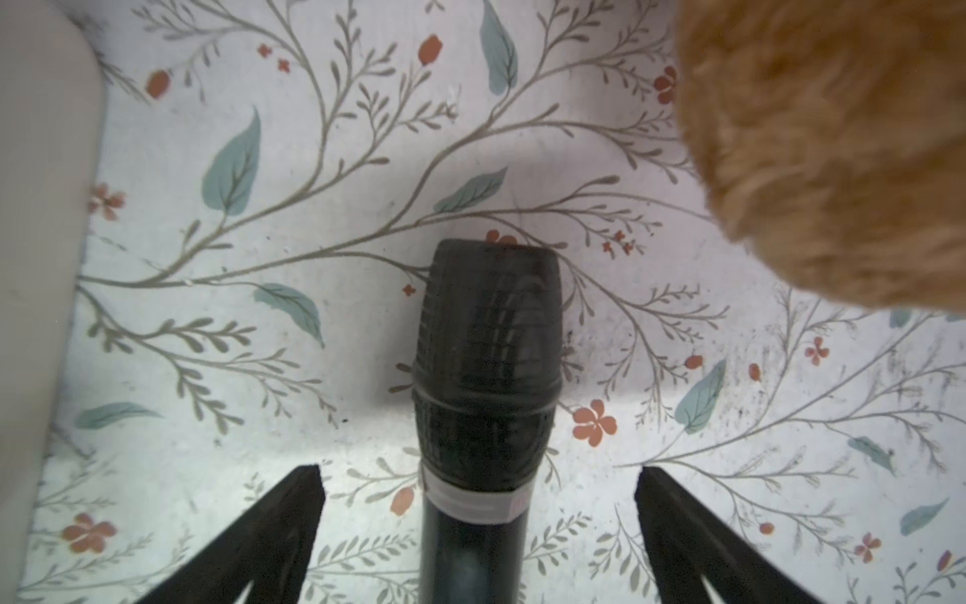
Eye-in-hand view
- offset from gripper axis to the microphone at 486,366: right 0.1 cm; up 3.5 cm
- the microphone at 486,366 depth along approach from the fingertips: 0.6 cm
